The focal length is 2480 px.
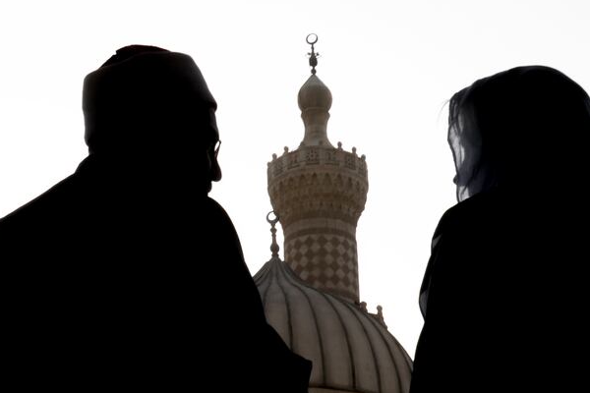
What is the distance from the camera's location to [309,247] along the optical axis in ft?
117

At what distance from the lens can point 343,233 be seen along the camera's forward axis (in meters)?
35.9

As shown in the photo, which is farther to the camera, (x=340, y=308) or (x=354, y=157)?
(x=354, y=157)

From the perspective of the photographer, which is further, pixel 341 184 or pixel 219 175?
pixel 341 184

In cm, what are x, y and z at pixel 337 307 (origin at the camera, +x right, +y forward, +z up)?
(49, 2865, -128)

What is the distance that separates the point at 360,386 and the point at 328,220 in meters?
9.00

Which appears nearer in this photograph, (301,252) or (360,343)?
(360,343)

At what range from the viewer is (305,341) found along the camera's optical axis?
27.0 metres

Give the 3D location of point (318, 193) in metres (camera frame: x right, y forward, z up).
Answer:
(0.34, 36.09, 0.05)

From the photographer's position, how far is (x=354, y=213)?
3635cm

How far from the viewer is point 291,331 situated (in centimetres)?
2720

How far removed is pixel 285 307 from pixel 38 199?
23.5 meters

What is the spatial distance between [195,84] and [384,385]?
75.3 feet

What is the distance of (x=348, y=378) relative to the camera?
27.1 metres

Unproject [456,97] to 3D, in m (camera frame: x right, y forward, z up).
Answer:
(0.32, 4.92, 0.20)

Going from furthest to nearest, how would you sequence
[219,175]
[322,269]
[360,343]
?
[322,269] → [360,343] → [219,175]

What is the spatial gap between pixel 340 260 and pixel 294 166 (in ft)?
5.63

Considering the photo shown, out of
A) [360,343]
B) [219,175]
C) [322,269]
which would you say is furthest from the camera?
[322,269]

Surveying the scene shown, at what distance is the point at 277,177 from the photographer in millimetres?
36505

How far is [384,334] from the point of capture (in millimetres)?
28751

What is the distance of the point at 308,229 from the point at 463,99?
102 ft

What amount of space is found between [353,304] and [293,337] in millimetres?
4679

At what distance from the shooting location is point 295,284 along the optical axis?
29104mm
